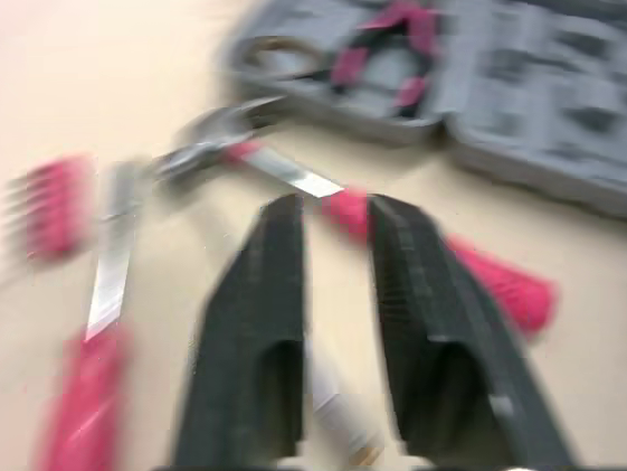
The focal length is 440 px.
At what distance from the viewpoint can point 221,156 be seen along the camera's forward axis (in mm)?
235

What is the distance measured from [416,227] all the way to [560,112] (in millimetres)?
231

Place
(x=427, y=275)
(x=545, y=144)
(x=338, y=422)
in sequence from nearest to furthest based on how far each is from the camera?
(x=427, y=275) < (x=338, y=422) < (x=545, y=144)

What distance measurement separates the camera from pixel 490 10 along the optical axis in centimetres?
29.9

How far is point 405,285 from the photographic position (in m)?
0.068

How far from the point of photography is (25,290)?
0.635ft

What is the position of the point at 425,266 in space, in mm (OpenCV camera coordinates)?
(18, 5, 69)

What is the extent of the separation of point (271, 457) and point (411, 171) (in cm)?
19.3

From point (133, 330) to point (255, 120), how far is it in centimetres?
13.3

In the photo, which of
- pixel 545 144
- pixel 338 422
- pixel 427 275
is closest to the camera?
pixel 427 275

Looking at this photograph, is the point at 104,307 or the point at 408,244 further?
the point at 104,307

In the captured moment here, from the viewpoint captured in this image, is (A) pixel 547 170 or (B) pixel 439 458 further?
(A) pixel 547 170

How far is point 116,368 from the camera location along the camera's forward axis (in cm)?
16.8

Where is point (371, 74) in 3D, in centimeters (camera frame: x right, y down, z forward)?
(3.7, -10.2, 27.3)

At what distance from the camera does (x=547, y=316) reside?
0.587ft

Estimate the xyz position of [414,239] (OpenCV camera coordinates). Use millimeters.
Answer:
(17, 1, 74)

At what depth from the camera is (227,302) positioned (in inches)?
2.63

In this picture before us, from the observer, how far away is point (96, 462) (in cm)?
14.4

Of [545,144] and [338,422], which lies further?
[545,144]

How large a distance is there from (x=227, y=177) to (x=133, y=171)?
5.2 centimetres

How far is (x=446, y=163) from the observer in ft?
0.789

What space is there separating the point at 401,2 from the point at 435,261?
0.925 feet

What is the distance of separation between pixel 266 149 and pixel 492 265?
13.0cm
